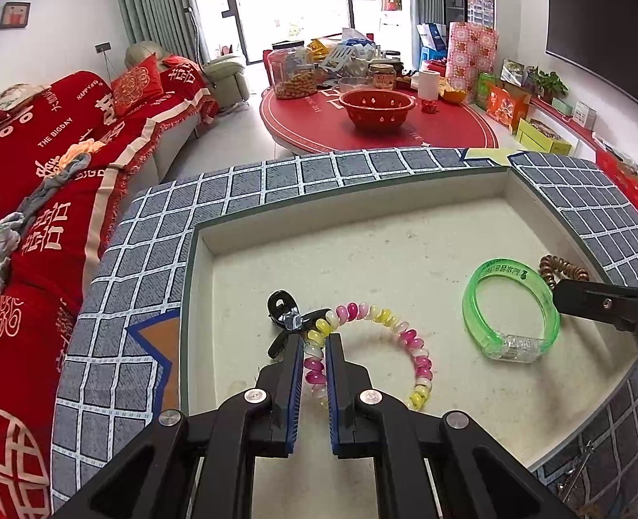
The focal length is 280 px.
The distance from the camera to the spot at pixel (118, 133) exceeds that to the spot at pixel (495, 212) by seventy-five centimetres.
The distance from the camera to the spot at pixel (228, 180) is thirty centimetres.
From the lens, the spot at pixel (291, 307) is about sixteen centimetres away.
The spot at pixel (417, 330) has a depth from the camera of sixteen centimetres.
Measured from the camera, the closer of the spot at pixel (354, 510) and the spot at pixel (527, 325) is the spot at pixel (354, 510).
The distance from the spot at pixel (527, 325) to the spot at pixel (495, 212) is twelve centimetres.
